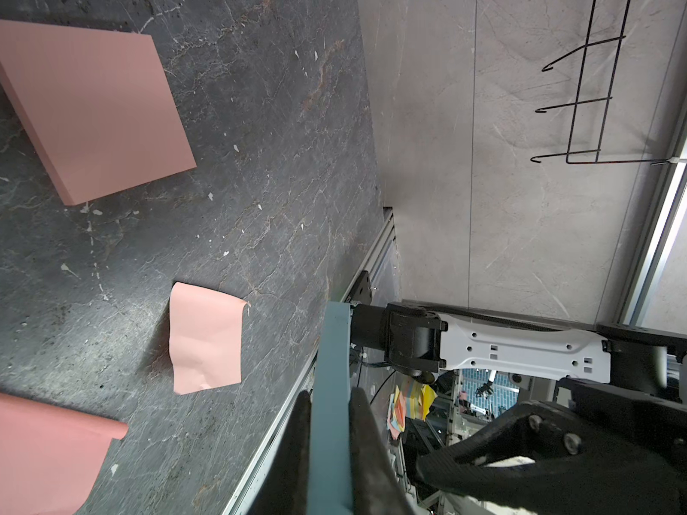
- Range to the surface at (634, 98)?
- 44.6cm.
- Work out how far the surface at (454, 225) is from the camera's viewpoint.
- 66.6cm.
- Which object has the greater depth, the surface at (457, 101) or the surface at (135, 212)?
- The surface at (457, 101).
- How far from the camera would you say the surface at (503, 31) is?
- 46.4cm.
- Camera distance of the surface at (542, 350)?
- 35.8cm.
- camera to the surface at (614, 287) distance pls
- 59.8cm.
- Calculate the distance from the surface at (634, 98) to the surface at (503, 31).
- 21.7cm.
